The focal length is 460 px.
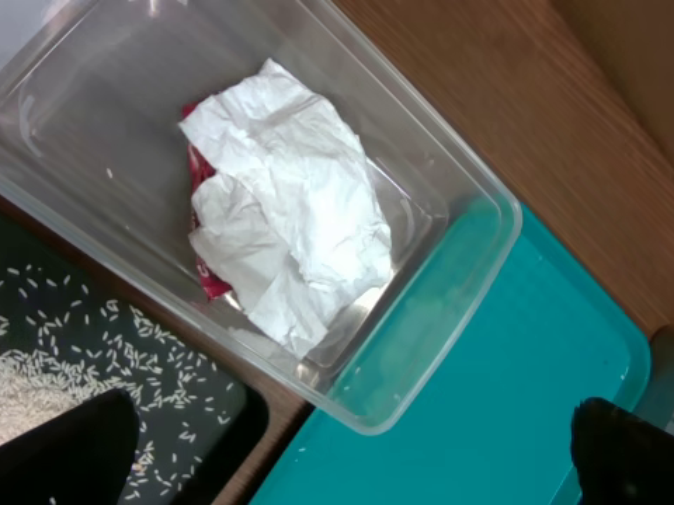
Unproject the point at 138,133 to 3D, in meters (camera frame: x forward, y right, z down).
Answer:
(0.321, -0.137, -0.082)

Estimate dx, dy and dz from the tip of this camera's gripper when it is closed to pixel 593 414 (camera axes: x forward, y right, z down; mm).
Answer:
(-9, 47, -2)

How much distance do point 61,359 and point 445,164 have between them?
0.973ft

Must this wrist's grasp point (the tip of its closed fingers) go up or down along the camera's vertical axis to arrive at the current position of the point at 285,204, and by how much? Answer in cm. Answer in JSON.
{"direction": "up", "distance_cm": 6.6}

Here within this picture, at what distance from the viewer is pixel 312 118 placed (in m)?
0.316

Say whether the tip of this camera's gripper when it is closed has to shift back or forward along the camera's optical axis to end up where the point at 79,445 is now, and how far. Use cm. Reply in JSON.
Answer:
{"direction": "back", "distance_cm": 1.7}

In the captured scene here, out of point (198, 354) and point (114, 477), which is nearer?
point (114, 477)

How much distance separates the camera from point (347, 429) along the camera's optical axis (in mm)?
382

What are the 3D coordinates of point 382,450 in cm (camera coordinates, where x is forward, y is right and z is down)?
(39.4, 4.0, 17.3)

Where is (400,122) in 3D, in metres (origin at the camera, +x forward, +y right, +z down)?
(0.332, 0.047, -0.095)

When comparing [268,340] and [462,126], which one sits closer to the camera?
[268,340]

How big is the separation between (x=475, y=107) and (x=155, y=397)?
35.9 cm

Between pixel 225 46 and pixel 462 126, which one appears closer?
pixel 225 46

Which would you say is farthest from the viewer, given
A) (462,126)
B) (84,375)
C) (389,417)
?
(462,126)

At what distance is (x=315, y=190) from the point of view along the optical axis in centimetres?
31.2

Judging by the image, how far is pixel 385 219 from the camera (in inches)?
14.93

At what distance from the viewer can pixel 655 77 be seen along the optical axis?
43.2 cm

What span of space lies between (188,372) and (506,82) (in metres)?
0.374

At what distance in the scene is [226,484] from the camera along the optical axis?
1.159 feet

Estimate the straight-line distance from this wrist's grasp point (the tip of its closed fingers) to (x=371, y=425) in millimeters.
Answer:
197

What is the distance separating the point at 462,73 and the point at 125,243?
313 millimetres

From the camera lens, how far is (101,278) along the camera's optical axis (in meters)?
0.319

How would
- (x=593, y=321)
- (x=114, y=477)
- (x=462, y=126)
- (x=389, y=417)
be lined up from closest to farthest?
(x=114, y=477) → (x=389, y=417) → (x=462, y=126) → (x=593, y=321)

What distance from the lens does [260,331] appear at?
1.112 ft

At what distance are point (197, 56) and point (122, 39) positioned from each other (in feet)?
0.158

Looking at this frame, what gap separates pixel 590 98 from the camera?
454mm

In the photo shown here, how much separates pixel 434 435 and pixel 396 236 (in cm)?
18.6
